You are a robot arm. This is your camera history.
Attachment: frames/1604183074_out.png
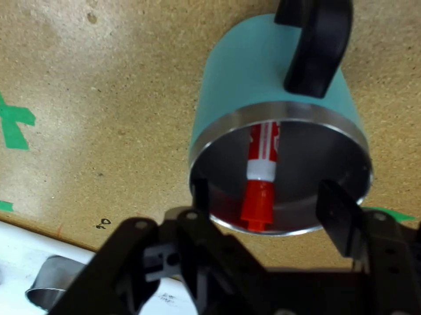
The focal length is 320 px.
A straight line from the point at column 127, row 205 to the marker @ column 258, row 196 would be 24.5cm long.
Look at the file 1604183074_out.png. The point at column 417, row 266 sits 11.5cm from the camera.
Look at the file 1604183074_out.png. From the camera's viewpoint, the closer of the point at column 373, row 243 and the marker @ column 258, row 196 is the point at column 373, row 243.
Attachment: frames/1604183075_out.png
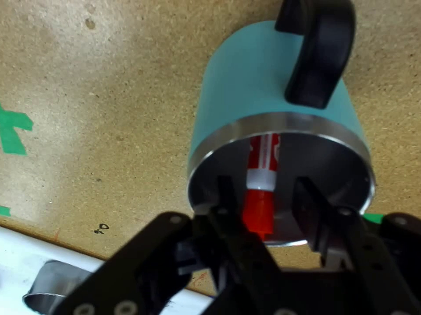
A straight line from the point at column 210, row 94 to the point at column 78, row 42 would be 12.0cm long.
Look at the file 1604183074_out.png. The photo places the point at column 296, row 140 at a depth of 18.1cm.
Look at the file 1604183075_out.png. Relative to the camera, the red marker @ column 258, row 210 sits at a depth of 16.4cm.
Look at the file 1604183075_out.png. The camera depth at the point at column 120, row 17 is 21.3cm.
